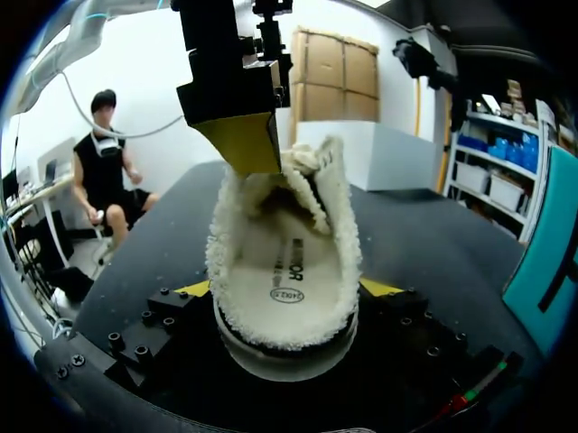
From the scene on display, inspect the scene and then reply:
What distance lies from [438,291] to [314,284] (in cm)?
11.8

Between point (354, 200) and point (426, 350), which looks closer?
point (426, 350)

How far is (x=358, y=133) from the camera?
359 mm

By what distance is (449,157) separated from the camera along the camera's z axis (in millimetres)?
1438

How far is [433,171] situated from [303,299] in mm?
585

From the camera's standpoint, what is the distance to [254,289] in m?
0.09

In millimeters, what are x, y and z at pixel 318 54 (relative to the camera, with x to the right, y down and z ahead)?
(227, -1283, 1136)

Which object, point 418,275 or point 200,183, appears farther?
point 200,183

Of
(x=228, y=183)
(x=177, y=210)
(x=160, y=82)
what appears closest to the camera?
(x=228, y=183)

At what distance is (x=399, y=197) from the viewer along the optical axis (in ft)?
1.16

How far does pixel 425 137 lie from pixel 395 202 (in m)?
1.97

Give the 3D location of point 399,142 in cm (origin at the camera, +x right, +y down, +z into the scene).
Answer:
(24.3, -15.7, 35.5)

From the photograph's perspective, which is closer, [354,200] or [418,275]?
[418,275]

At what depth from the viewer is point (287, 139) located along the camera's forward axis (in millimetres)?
1468

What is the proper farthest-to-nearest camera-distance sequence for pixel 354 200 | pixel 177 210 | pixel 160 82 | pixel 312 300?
pixel 160 82 > pixel 354 200 > pixel 177 210 > pixel 312 300

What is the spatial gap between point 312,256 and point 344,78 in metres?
1.68

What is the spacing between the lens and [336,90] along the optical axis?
1.29 m

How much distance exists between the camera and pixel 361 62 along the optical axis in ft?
4.03

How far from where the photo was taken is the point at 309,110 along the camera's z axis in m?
1.29

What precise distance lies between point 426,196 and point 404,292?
0.43 metres

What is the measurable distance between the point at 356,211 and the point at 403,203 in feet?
0.43

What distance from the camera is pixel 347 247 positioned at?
0.09m

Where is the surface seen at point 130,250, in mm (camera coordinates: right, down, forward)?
(-168, 39, 147)
